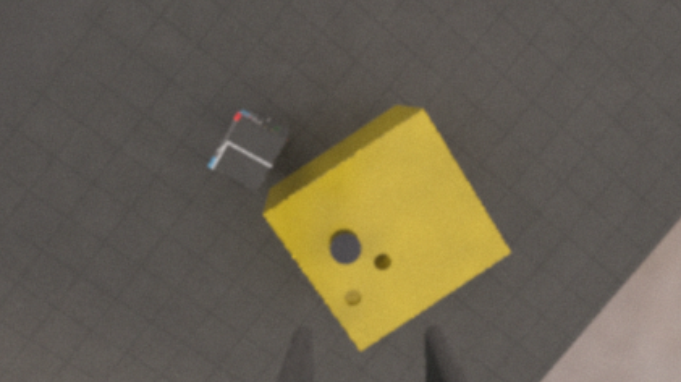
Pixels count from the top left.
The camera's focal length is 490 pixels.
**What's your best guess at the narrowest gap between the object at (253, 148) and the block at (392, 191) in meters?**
0.01

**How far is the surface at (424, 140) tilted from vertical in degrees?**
90

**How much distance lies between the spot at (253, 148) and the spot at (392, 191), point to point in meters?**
0.06

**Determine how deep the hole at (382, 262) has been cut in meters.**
0.01

